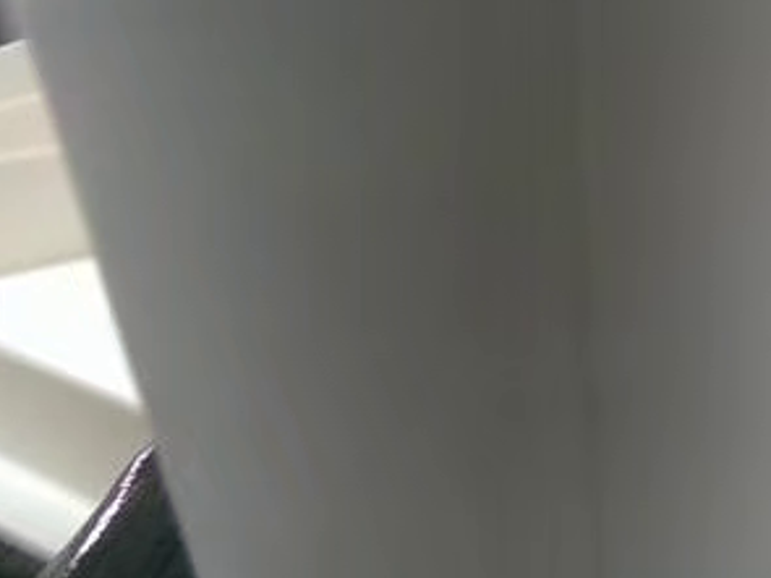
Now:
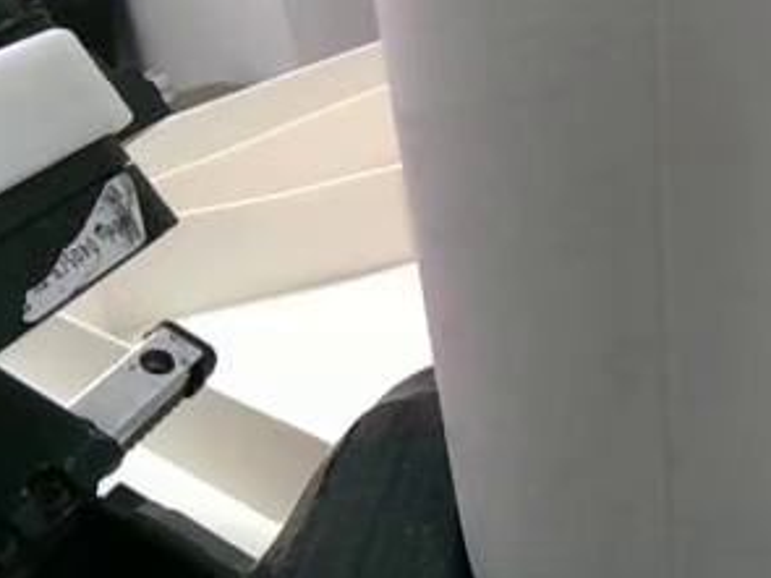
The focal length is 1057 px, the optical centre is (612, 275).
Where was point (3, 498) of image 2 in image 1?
out of view
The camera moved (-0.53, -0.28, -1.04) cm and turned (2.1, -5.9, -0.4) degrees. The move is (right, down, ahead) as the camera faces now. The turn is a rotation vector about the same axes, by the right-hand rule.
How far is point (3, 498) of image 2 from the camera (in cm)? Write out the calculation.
In image 1: out of view, so can't triangulate
Depth ≈ 14.3 cm
